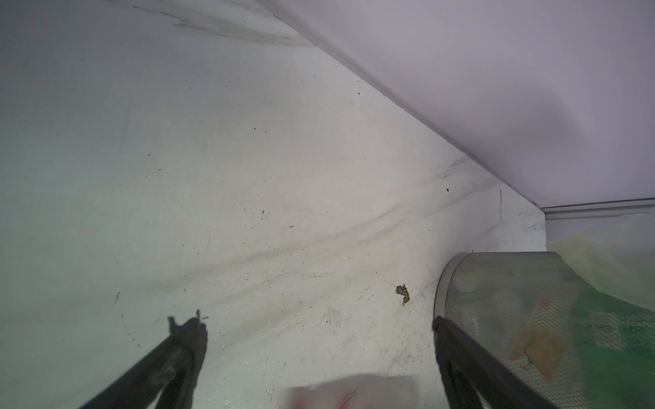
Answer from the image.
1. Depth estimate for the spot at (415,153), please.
About 383 mm.
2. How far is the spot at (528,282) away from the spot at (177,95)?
About 450 mm.
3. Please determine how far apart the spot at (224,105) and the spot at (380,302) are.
About 289 mm.
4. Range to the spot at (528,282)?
About 296 mm.
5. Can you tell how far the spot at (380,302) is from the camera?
About 307 mm.
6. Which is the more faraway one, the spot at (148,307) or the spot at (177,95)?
The spot at (177,95).
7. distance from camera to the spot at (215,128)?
About 225 mm.
